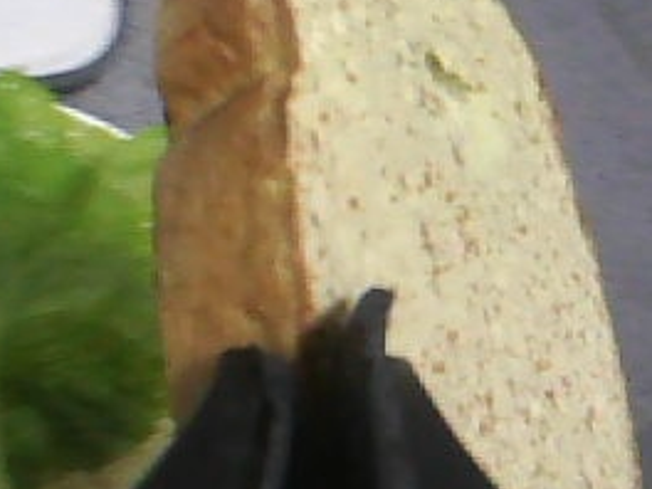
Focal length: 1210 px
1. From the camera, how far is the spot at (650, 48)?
~672mm
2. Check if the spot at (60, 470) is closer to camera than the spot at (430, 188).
No
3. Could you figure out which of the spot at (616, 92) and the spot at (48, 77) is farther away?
The spot at (616, 92)
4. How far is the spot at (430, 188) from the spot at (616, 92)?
~491mm
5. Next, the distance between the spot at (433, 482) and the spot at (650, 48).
~616mm
